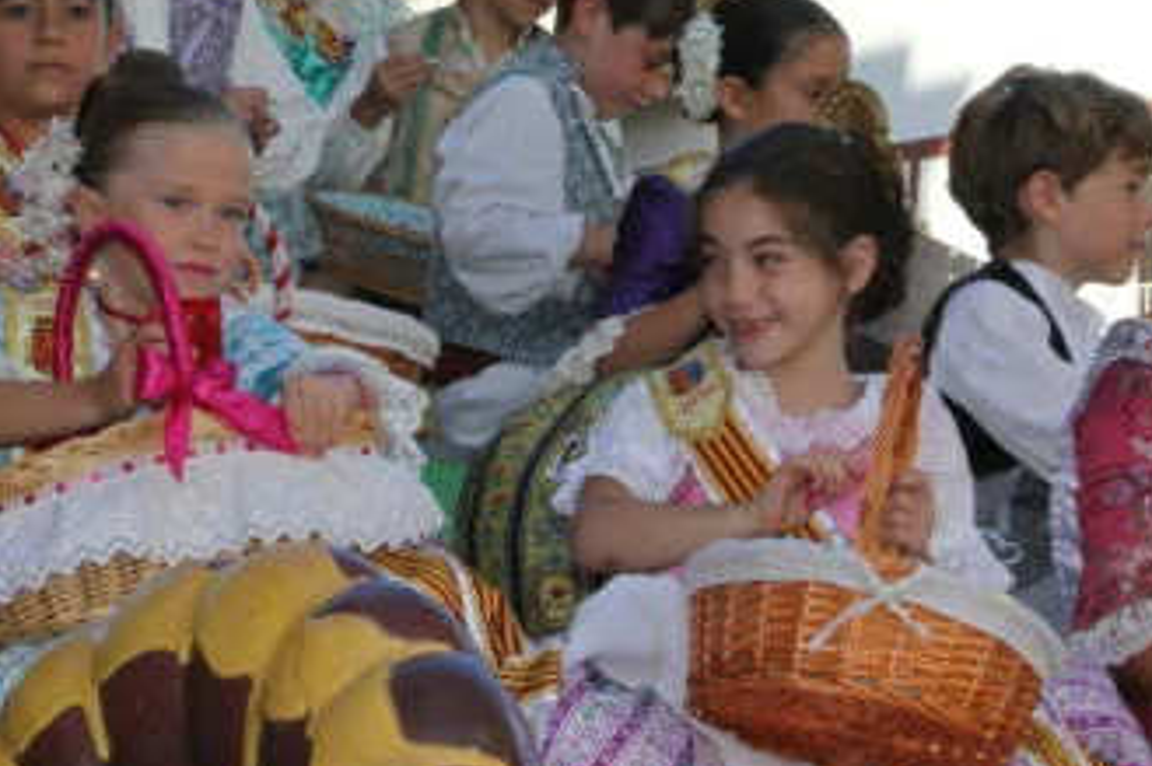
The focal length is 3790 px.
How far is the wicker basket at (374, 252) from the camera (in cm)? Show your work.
Edge pixels: (317, 251), (435, 251)
True span ~ 23.6 cm
Span in pixels = 435 - 317 = 118 px
Distance from the camera = focal length * true span / span in pixels = 3790 * 23.6 / 118 = 758.0 cm
